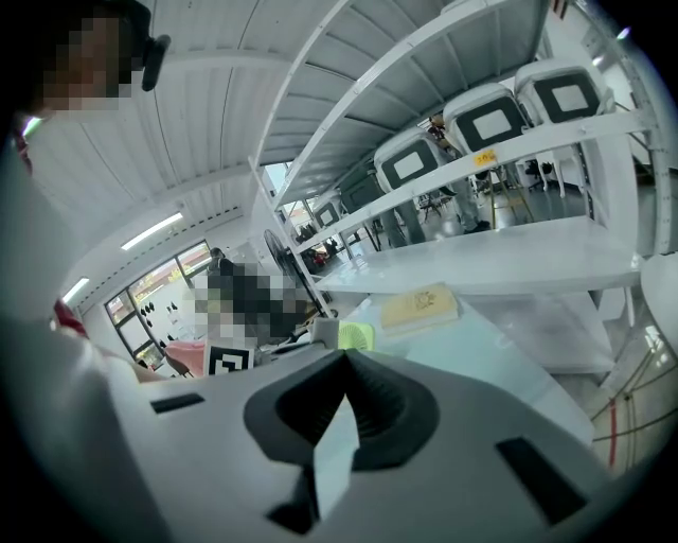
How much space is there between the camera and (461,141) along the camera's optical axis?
1.324 ft

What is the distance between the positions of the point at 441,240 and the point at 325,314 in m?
1.73

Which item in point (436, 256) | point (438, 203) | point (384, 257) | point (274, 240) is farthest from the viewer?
point (438, 203)

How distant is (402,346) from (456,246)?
0.75 m

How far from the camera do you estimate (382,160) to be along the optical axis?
66.0cm

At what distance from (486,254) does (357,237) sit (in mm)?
3852

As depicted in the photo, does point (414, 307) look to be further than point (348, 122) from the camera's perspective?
No

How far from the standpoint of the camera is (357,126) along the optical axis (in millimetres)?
668

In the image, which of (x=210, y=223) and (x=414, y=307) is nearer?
(x=414, y=307)

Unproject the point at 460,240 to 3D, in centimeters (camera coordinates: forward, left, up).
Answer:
(87.7, -73.1, 17.8)

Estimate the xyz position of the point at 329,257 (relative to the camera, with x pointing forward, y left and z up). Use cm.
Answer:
(465.8, 44.0, 32.9)

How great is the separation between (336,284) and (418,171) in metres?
0.88

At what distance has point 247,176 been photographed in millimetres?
2437

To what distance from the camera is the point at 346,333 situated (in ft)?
1.19

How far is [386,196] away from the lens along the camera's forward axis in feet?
1.84

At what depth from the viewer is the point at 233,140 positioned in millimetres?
1647

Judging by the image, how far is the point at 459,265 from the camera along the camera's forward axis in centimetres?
63.3

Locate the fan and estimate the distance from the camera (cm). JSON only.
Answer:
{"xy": [357, 336], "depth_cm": 33.8}
